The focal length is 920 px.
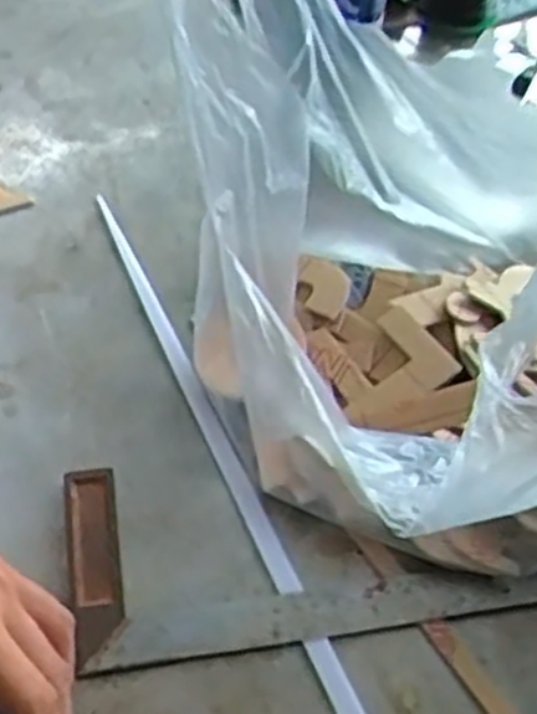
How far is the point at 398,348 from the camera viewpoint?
1.776 ft

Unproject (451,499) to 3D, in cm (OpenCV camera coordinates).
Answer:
(7.8, 6.1, 38.8)

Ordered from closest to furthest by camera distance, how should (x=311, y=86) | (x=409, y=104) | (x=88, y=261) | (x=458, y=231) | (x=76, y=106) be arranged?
(x=311, y=86), (x=409, y=104), (x=458, y=231), (x=88, y=261), (x=76, y=106)

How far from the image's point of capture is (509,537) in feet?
1.584

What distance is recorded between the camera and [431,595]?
482 mm

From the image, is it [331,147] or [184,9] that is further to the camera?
[331,147]

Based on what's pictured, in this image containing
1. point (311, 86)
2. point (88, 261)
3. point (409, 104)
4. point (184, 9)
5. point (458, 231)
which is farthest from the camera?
point (88, 261)

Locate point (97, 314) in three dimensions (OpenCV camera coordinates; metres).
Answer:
(-0.109, -0.027, 0.593)

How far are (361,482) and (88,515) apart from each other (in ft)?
0.535

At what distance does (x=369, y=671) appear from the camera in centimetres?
45.7

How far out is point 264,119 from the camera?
1.284ft

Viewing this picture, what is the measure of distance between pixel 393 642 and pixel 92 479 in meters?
0.184

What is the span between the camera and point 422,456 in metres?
0.443

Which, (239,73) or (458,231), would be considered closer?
(239,73)

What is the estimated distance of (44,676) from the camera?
380mm

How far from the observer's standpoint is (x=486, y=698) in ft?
1.482

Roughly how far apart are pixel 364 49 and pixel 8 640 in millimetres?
308

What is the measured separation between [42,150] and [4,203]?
0.055 m

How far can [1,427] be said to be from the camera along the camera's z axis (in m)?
0.534

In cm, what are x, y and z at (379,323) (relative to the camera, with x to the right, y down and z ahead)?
(6.7, -2.0, 55.1)

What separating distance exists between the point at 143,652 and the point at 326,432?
0.501ft

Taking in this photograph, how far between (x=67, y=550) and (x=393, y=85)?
292 mm
